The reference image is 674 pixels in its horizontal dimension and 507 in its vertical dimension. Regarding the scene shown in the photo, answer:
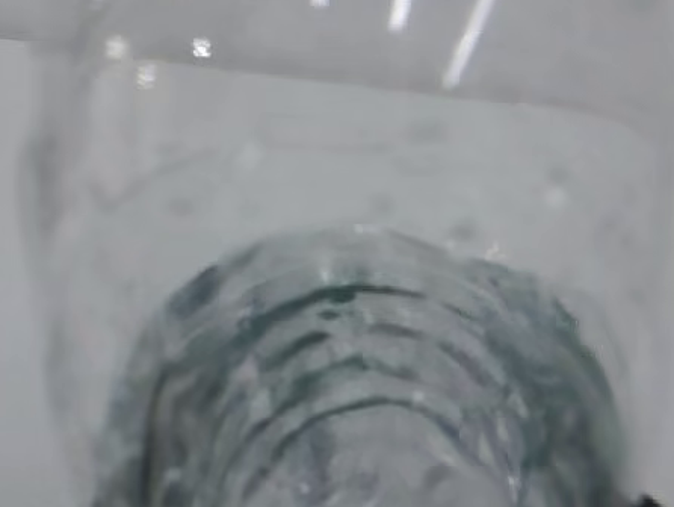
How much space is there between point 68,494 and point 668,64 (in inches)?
14.49

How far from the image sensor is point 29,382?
10.18 inches

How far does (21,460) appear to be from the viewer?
0.763 feet

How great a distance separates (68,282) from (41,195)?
0.063 metres

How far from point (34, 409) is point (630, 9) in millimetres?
347

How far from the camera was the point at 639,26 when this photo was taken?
39.9 centimetres

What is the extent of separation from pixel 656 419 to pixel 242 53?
11.16 inches

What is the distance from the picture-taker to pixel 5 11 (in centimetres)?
49.9

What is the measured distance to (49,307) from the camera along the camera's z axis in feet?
0.950

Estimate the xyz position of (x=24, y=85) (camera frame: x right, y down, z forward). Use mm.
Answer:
(-179, -96, 440)

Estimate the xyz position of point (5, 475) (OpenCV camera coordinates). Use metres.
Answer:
(-0.100, 0.067, 0.228)

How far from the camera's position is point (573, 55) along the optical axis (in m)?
0.399

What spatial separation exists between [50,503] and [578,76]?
12.85 inches

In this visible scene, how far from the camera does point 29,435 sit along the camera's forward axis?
0.240m

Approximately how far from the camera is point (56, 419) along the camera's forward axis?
0.245 meters

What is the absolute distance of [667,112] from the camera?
40.2cm

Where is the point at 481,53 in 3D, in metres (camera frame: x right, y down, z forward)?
(0.078, -0.107, 0.400)
